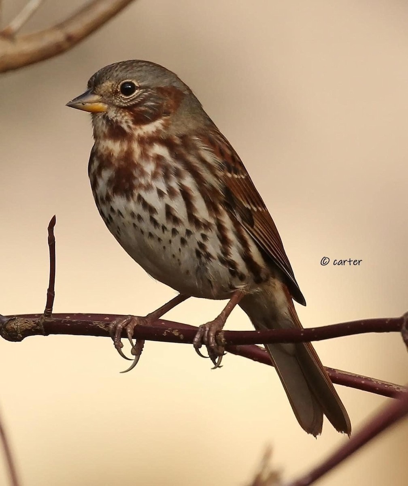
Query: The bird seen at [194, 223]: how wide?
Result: roughly 0.071 m
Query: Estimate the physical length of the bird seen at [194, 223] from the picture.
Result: roughly 0.160 m
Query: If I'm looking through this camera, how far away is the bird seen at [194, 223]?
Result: roughly 0.412 m
